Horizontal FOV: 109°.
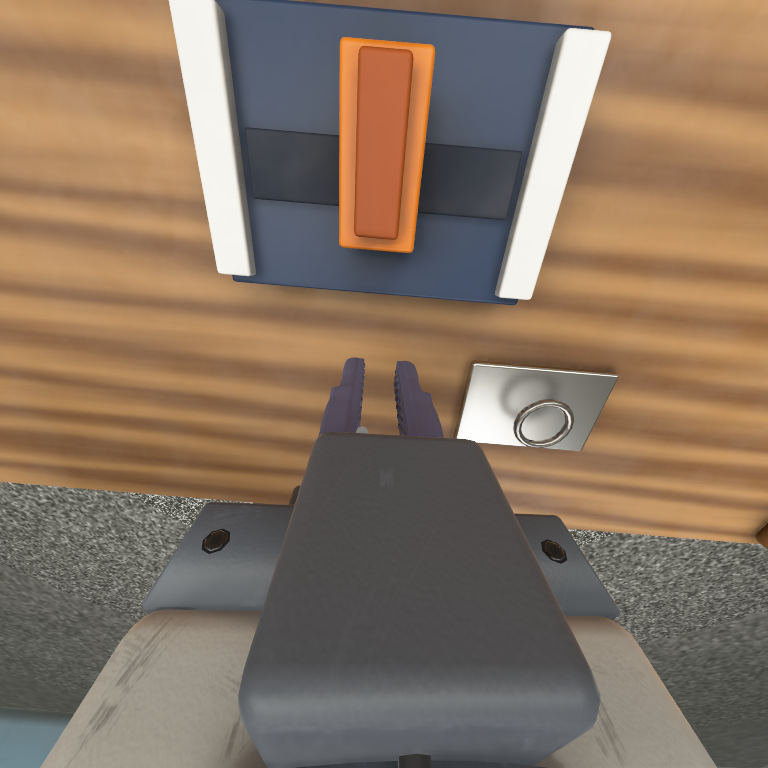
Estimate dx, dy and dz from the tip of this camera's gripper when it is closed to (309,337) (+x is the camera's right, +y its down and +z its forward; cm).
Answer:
(-5.8, -3.0, 5.4)

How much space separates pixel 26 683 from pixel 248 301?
5.668 meters

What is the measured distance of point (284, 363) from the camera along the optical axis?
233mm

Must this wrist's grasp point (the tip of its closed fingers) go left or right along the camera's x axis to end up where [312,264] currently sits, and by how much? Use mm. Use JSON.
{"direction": "left", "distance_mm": 41}

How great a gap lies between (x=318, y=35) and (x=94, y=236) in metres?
0.197

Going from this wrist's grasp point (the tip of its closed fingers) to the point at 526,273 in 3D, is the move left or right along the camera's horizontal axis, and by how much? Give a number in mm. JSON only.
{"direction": "right", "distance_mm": 84}

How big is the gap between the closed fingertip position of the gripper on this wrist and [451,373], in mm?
87

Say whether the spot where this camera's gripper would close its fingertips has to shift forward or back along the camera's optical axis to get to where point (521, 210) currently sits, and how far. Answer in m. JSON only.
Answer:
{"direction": "back", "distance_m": 0.025}

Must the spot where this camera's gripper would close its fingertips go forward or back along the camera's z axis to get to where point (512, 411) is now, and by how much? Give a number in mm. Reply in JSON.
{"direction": "forward", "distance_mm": 69}

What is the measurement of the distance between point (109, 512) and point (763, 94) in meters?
2.562

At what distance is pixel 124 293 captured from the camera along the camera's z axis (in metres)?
0.212

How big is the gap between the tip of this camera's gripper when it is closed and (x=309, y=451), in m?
0.149

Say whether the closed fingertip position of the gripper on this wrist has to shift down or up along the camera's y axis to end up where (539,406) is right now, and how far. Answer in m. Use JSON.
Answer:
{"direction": "down", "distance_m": 0.025}

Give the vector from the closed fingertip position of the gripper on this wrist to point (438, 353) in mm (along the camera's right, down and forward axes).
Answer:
(47, -18, 56)

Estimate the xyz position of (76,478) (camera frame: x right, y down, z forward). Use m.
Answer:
(-0.342, 0.105, 0.303)

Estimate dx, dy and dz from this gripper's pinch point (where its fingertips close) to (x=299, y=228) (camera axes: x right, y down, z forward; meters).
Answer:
(-0.046, -0.082, -0.011)

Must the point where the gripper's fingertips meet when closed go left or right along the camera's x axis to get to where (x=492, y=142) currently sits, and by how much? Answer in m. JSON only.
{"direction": "right", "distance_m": 0.057}

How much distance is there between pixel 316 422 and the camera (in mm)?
259

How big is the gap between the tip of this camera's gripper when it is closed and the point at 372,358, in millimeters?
62

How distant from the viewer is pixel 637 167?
0.167 meters
